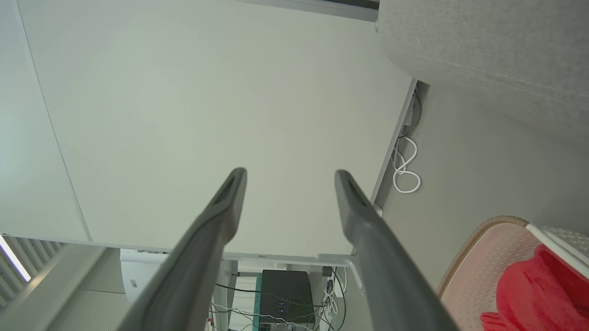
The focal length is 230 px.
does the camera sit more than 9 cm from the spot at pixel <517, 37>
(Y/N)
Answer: Y
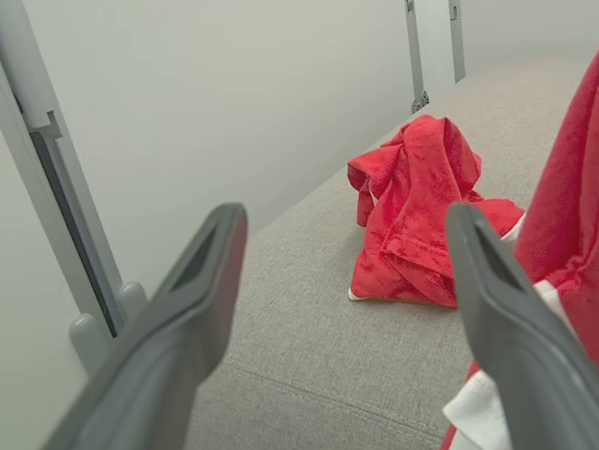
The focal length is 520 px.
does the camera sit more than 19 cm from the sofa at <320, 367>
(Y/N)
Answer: Y
